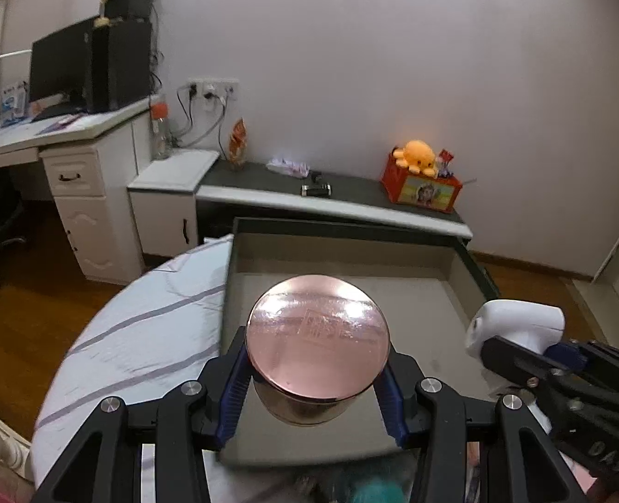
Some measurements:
**Question:** Say the depth of the round rose-gold tin.
**Answer:** Approximately 8.4cm

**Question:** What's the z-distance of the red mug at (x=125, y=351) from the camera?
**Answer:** Not in view

**Question:** Is there an adapter in this image? Return a boolean.
**Answer:** True

